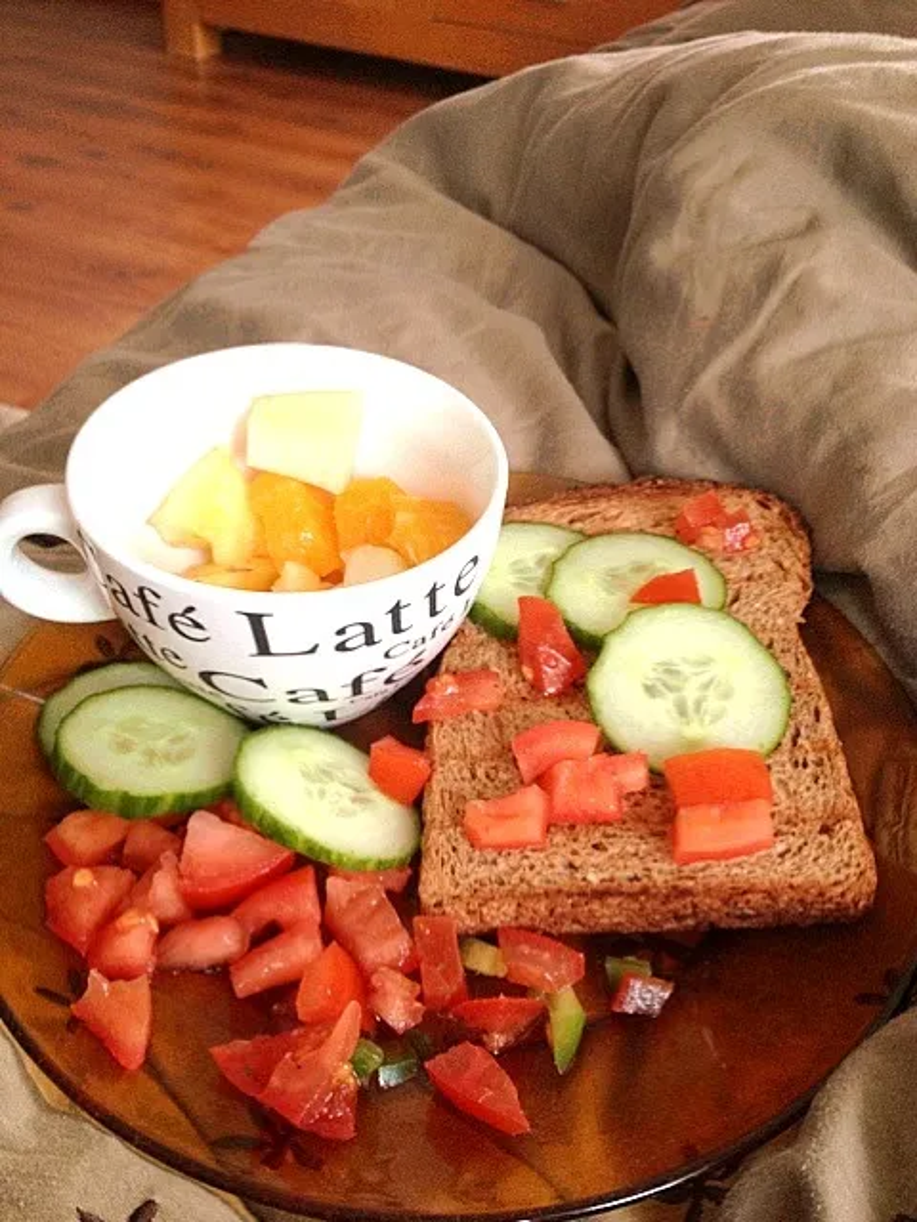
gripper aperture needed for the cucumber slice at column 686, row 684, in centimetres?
4.9
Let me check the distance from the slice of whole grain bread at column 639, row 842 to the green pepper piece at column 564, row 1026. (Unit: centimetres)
4.9
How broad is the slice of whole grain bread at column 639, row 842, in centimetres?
10.6
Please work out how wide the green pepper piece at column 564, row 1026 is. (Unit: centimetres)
0.8
